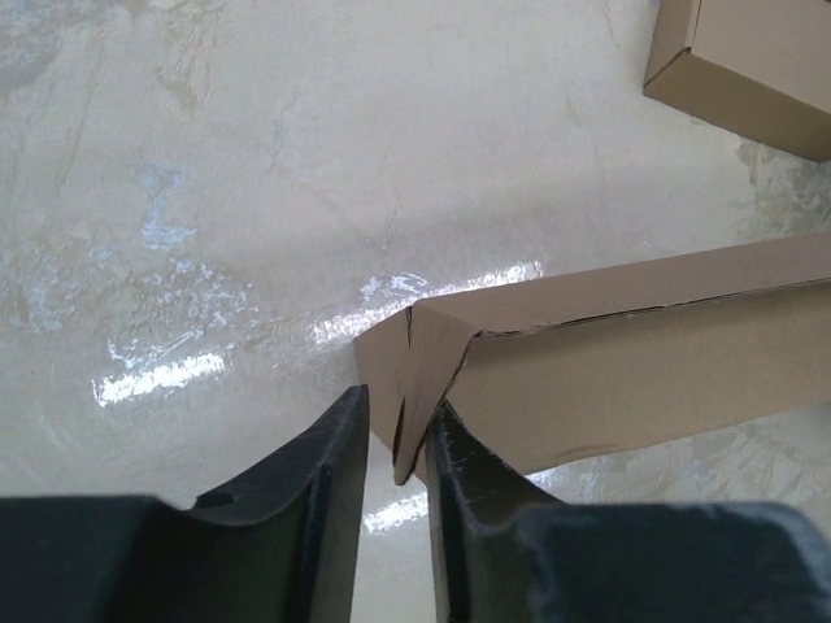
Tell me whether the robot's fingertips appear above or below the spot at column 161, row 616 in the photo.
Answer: Above.
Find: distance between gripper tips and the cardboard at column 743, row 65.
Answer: ~38.6 centimeters.
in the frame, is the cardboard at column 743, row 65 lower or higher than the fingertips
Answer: Higher.
